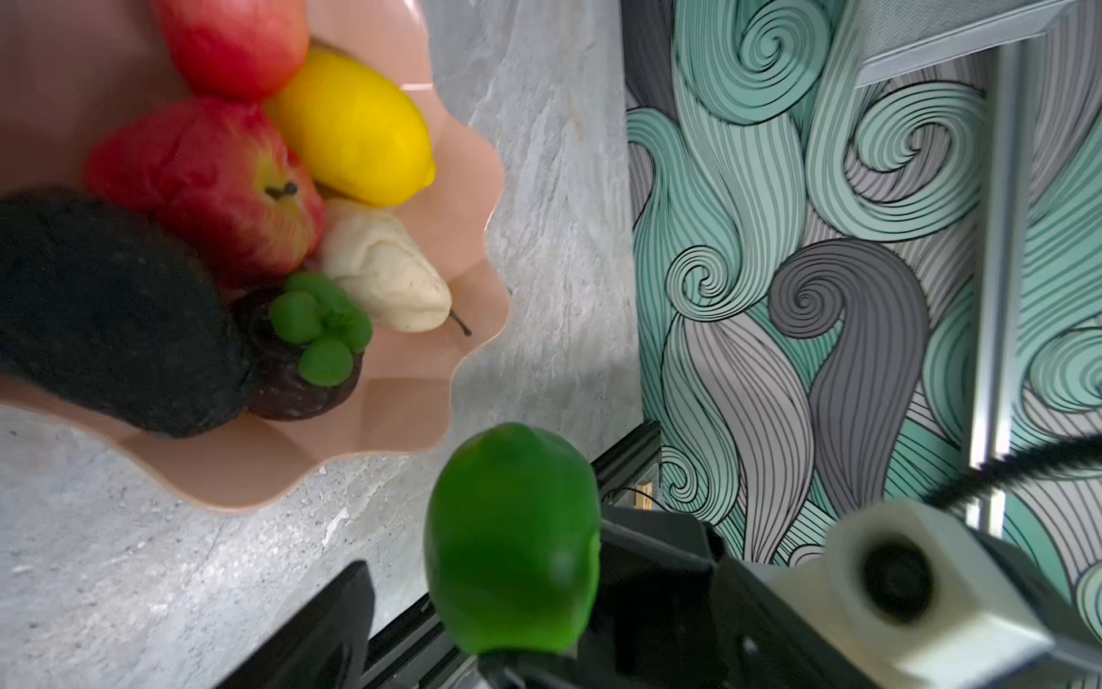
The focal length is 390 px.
If a depth map placed the green lime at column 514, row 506 at the distance where the apple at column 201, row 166 really is, would the mapped distance for the green lime be too low or too high?
Answer: too high
Would the green lime have to move rightward in the image to sit directly above or below the apple?
Answer: no
Which direction, right or left, would the apple need to go to end up on the other side of the green lime as seen by the camera?
Answer: right
